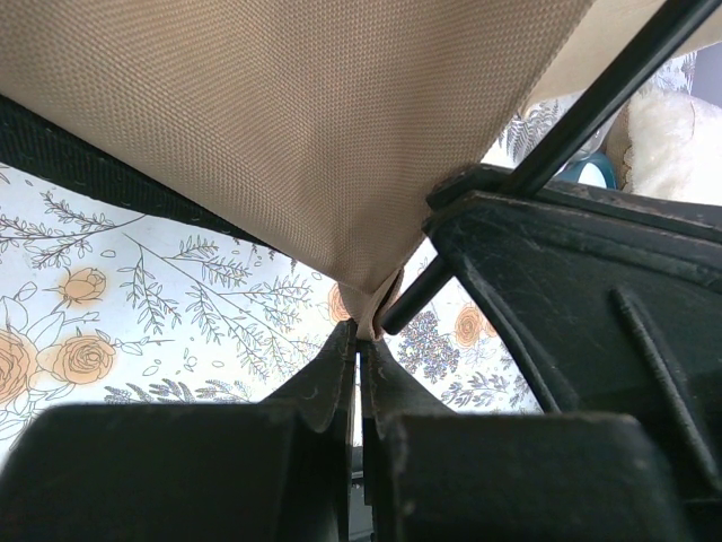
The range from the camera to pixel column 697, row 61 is 79.6cm.
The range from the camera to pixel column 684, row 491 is 9.1cm.
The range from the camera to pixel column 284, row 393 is 8.7cm.
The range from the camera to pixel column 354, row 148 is 11.9cm.
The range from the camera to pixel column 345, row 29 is 10.2cm.
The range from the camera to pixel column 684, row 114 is 47.5cm.
